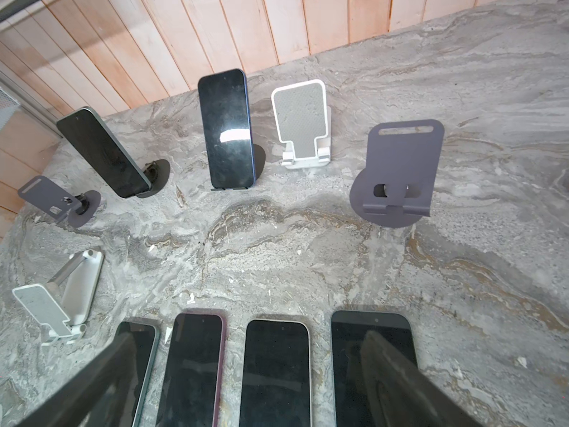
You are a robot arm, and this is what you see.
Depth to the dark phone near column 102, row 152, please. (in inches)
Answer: 13.1 inches
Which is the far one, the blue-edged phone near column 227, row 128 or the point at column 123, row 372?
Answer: The blue-edged phone near column 227, row 128
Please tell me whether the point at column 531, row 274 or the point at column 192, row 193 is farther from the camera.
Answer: The point at column 192, row 193
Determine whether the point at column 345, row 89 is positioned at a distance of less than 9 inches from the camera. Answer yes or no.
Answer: No
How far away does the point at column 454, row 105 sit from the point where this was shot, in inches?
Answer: 13.7 inches
